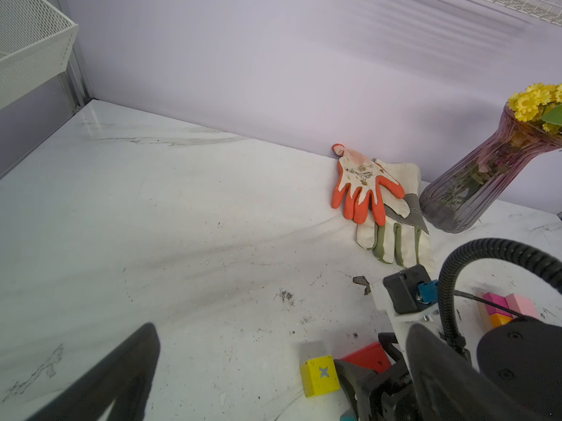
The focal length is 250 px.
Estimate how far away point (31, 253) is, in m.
0.289
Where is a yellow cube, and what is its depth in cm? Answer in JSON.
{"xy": [319, 376], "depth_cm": 25.3}
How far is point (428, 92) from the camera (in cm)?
47.1
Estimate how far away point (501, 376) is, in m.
0.127
